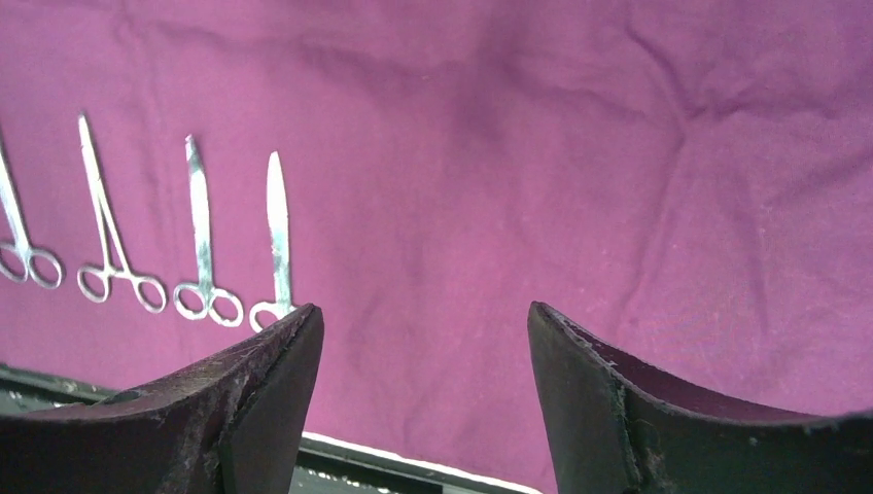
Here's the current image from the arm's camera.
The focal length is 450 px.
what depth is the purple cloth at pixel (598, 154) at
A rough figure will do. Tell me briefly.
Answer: Around 0.23m.
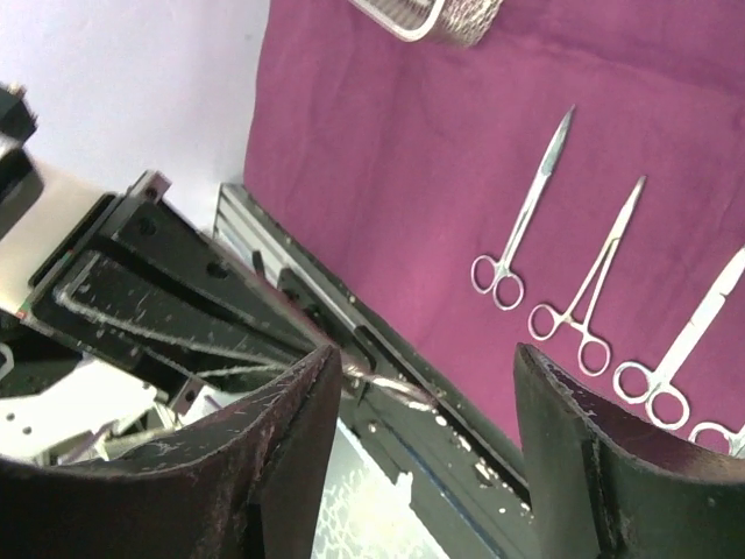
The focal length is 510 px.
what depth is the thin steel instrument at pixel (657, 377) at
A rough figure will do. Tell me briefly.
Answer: Around 0.33m.
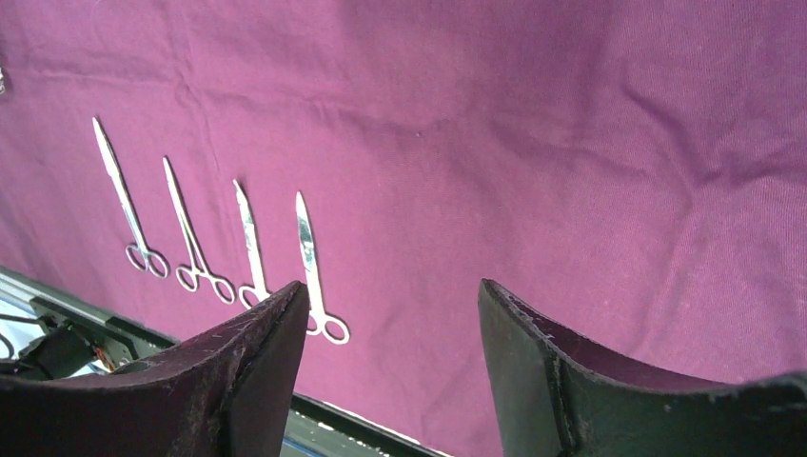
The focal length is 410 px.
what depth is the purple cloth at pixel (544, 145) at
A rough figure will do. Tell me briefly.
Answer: Around 0.20m.
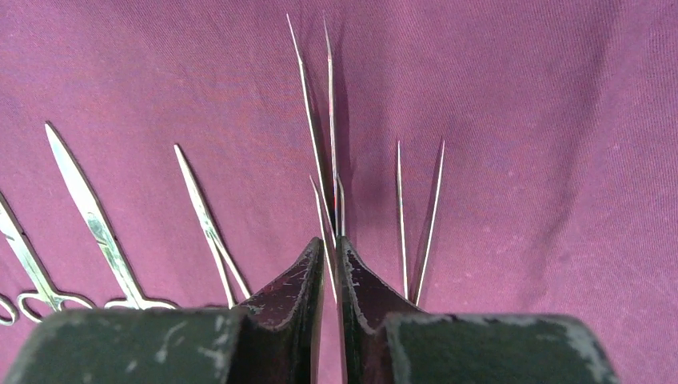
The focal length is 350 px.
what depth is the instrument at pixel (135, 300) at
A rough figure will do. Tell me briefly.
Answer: Around 0.20m.
